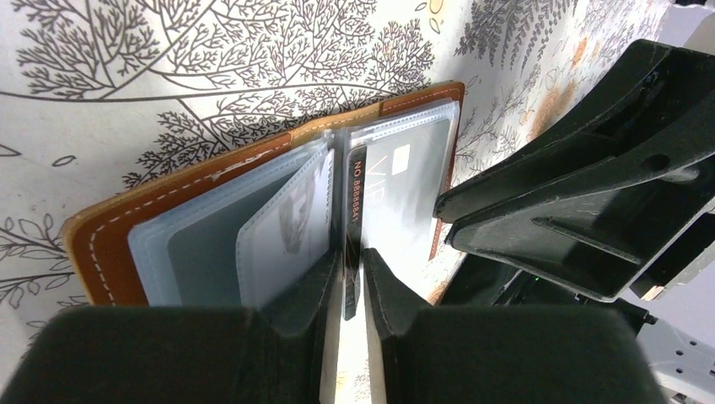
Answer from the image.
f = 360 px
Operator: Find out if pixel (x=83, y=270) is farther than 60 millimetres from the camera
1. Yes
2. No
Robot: 1
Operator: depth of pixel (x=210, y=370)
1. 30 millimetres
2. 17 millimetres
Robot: 1
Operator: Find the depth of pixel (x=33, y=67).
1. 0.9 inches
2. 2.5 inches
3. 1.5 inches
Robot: 2
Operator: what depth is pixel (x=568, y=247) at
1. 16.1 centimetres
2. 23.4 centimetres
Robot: 1
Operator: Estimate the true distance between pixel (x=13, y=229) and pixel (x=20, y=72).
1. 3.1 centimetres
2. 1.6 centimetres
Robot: 1
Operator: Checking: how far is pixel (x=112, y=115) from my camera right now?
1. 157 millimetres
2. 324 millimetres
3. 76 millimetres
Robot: 3
